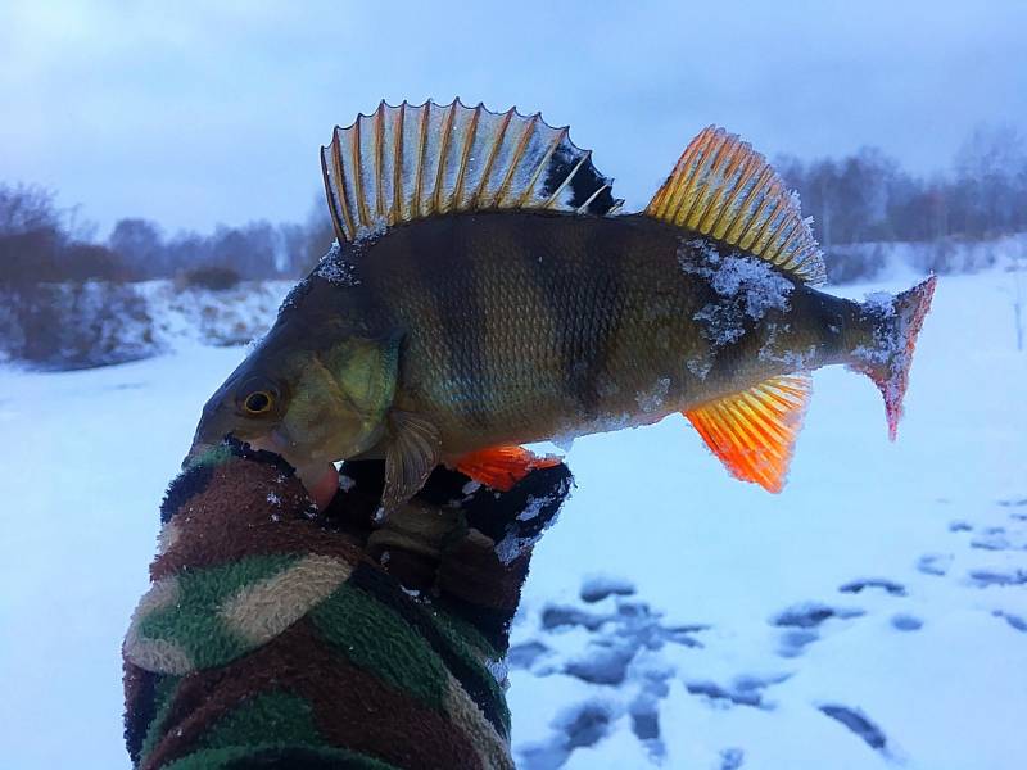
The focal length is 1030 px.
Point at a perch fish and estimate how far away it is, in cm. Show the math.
Position in the image: (548, 306)
Opposite edges: (276, 321), (928, 295)
Size in the image = √((928 - 276)² + (321 - 295)²) = 653 px
True size ≈ 21.5 cm
Distance = focal length × true size / size in the image = 1030 × 21.5 / 653 = 33.9 cm
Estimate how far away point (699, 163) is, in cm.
36.2
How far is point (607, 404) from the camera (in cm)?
33.6
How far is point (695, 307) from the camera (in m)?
0.340
